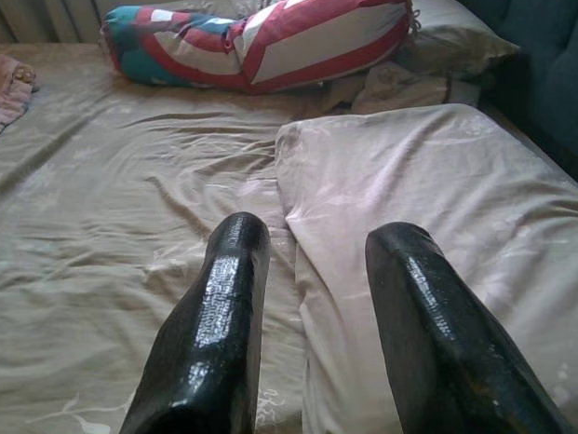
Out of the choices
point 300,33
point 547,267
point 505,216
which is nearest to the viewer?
point 547,267

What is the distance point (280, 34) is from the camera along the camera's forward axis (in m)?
0.876

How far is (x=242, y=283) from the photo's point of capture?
0.068 metres

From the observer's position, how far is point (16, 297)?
51.3 centimetres

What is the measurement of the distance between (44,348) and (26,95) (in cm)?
84.6

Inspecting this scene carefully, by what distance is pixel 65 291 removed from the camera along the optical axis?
20.45 inches

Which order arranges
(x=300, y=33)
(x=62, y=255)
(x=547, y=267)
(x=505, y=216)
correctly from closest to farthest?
(x=547, y=267) < (x=505, y=216) < (x=62, y=255) < (x=300, y=33)

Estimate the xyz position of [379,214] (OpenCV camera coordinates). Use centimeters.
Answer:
(11.5, -0.3, 47.8)

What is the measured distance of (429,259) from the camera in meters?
0.077

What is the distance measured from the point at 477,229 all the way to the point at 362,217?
0.442ft

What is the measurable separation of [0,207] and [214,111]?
1.641ft

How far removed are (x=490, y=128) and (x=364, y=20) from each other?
14.07 inches

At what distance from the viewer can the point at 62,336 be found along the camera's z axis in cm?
46.5

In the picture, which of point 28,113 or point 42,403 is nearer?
point 42,403

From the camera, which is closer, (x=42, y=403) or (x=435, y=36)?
(x=42, y=403)

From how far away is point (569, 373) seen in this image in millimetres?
295

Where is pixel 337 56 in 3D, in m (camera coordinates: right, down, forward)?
(0.110, -0.363, 0.844)

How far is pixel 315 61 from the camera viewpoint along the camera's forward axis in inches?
34.41

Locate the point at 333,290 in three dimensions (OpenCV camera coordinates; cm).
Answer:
(4.7, 7.7, 39.1)

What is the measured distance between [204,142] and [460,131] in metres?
0.528

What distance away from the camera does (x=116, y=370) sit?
43.1 cm

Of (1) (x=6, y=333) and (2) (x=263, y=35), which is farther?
(2) (x=263, y=35)

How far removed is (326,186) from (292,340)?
0.725ft
